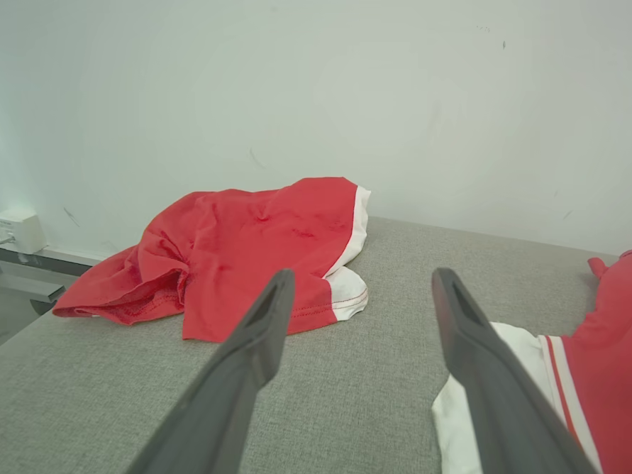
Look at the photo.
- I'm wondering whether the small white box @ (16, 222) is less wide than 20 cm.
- yes
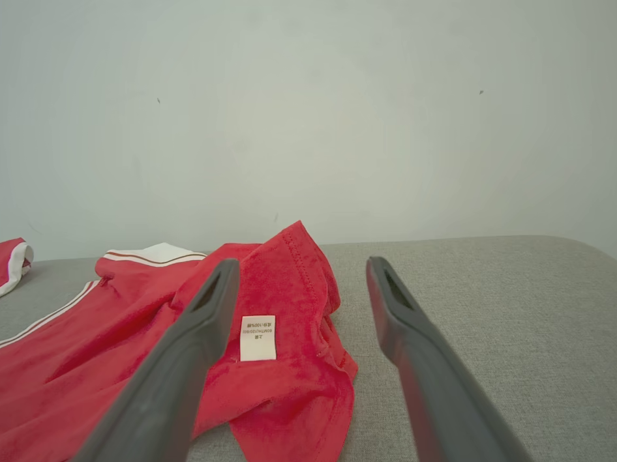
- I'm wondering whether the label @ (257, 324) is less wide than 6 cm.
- yes
